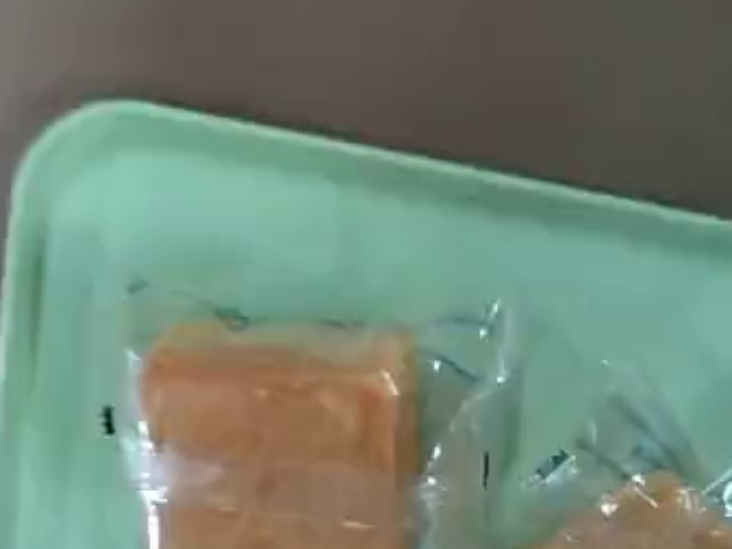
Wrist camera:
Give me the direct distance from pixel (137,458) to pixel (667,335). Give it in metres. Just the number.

0.166

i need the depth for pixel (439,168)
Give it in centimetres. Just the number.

24.9

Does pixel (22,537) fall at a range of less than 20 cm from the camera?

no

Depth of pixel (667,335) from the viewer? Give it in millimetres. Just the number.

271

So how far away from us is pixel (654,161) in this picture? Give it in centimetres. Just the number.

25.9

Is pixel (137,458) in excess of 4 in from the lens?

yes

